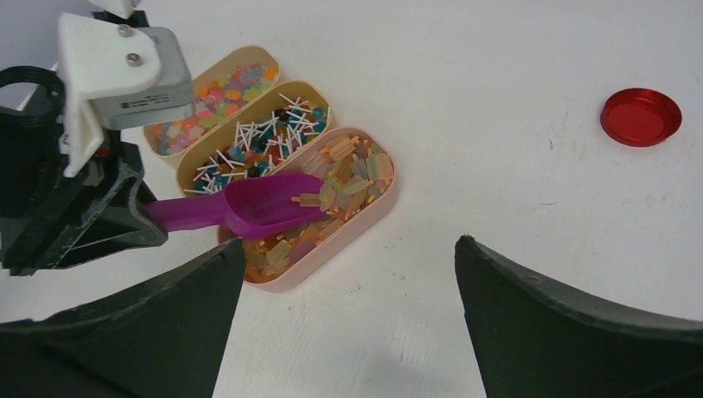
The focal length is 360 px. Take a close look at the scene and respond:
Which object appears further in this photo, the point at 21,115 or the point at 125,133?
the point at 125,133

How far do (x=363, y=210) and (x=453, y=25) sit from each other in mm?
300

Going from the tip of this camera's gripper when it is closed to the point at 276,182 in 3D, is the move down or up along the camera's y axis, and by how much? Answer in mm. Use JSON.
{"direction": "up", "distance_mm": 37}

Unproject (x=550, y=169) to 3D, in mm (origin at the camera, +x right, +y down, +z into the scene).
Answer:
(196, -32, 353)

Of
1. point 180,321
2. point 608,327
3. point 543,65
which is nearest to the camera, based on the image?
point 608,327

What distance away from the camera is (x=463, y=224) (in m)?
0.349

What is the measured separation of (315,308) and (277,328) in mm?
42

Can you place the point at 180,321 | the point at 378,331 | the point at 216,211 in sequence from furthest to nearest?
the point at 378,331 → the point at 216,211 → the point at 180,321

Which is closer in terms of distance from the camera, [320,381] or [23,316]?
[320,381]

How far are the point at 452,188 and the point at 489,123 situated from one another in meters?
0.089

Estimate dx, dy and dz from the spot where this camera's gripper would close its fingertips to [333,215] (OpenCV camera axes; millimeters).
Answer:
(-18, -4, 216)

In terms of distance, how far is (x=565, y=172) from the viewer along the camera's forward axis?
34.9 cm

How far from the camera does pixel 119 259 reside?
1.383 feet

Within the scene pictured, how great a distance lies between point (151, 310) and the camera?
0.078m

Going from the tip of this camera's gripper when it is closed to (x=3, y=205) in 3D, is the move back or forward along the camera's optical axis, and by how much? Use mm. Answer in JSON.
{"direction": "forward", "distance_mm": 27}

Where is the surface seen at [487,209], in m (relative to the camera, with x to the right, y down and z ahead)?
(0.133, 0.007, 0.350)

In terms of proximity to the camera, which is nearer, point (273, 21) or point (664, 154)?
point (664, 154)

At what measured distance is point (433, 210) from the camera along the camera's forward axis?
0.362 metres

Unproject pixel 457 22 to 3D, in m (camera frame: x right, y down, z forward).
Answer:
(0.137, -0.235, 0.465)

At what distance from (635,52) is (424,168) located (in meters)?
0.266

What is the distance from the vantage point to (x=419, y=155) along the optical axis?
1.288 feet

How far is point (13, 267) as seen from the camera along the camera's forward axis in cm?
19.4

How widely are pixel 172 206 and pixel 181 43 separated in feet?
1.379

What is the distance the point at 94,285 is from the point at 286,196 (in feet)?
0.859

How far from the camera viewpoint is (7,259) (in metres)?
0.190

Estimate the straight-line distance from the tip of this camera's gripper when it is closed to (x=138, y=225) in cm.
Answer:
17.3

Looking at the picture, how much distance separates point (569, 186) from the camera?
1.123 ft
